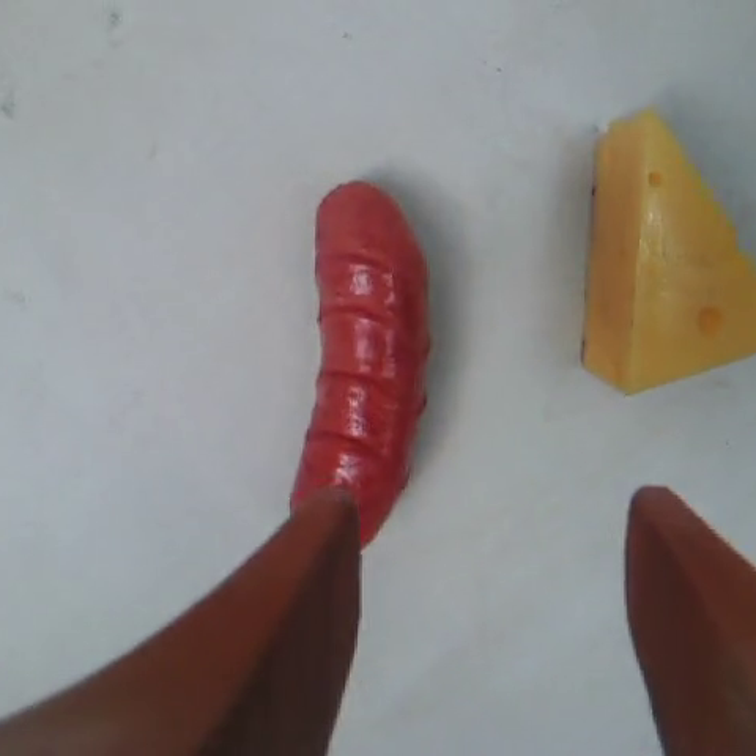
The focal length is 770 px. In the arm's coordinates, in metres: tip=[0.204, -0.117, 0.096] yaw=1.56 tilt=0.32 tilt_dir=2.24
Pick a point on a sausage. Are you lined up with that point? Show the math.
Sausage: pixel (369, 259)
Spot straight below the gripper: (418, 430)
Offset right in the picture ≈ -0.011 m
Offset up in the picture ≈ 0.041 m
Picture right, in the arm's axes = (cos(yaw), sin(yaw)) = (cos(1.56), sin(1.56)) = (0.011, 1.000)
Picture up, in the arm's axes = (-sin(yaw), cos(yaw)) = (-1.000, 0.011)
Move = offset right × picture right + offset up × picture up = -0.011 × (0.011, 1.000) + 0.041 × (-1.000, 0.011) = (-0.041, -0.011) m
Goal = tip + move = (0.204, -0.117) + (-0.041, -0.011) = (0.163, -0.128) m
Length of the move = √((-0.041)² + (-0.011)²) = 0.042 m
Lined up (within 0.02 m)? 0.042 ≥ 0.02, so no
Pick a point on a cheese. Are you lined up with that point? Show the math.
Cheese: pixel (681, 306)
Spot straight below the gripper: (418, 430)
Offset right in the picture ≈ 0.064 m
Offset up in the picture ≈ 0.030 m
Picture right, in the arm's axes = (cos(yaw), sin(yaw)) = (cos(1.56), sin(1.56)) = (0.011, 1.000)
Picture up, in the arm's axes = (-sin(yaw), cos(yaw)) = (-1.000, 0.011)
Move = offset right × picture right + offset up × picture up = 0.064 × (0.011, 1.000) + 0.030 × (-1.000, 0.011) = (-0.029, 0.064) m
Goal = tip + move = (0.204, -0.117) + (-0.029, 0.064) = (0.175, -0.053) m
Length of the move = √((-0.029)² + 0.064²) = 0.070 m
Lined up (within 0.02 m)? 0.070 ≥ 0.02, so no
